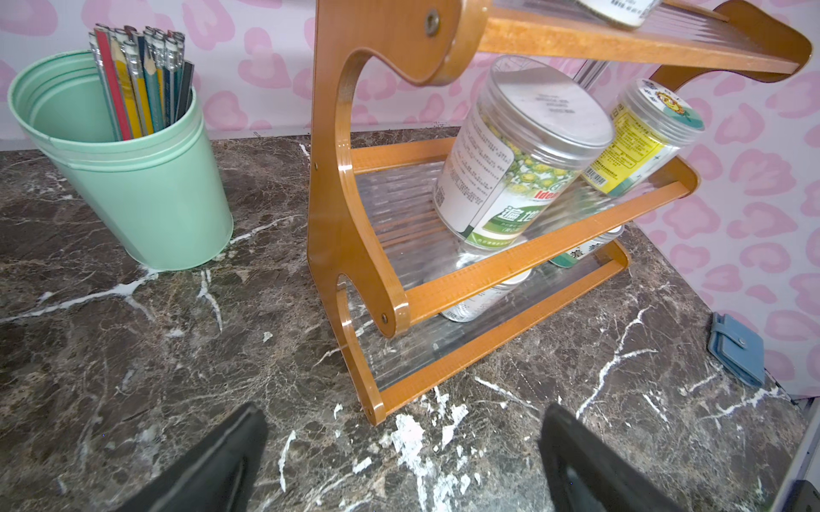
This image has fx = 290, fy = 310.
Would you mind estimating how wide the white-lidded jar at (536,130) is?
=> 76 millimetres.
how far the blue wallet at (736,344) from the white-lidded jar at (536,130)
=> 625 millimetres.
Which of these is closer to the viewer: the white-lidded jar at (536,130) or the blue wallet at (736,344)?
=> The white-lidded jar.
